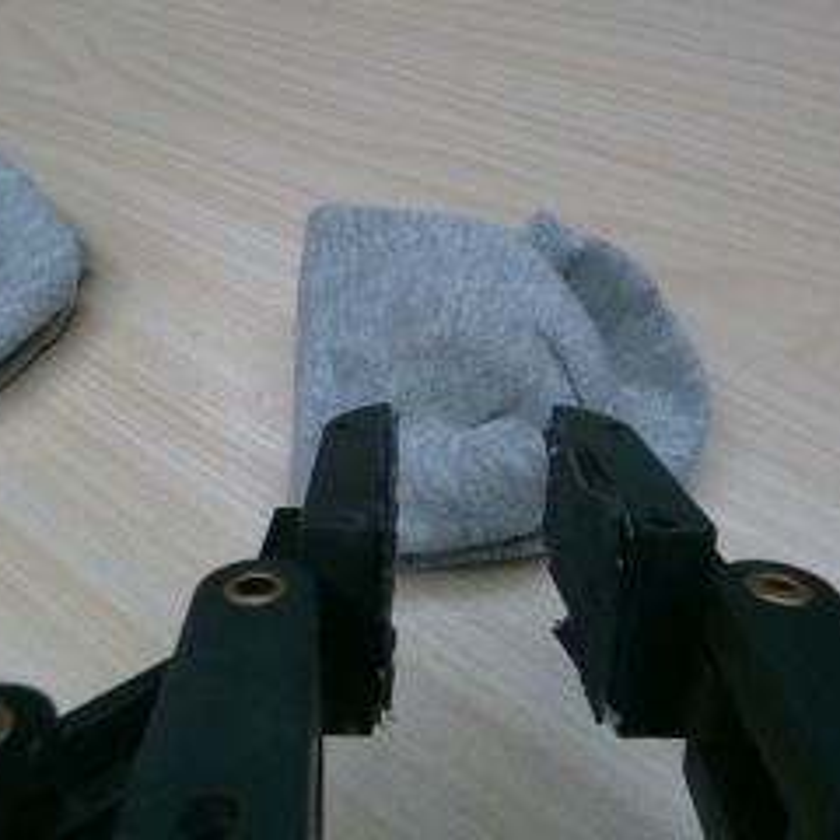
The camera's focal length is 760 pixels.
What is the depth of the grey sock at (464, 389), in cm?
16.0
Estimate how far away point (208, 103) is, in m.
0.264
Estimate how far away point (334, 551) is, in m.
0.073
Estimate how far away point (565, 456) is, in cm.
8.8
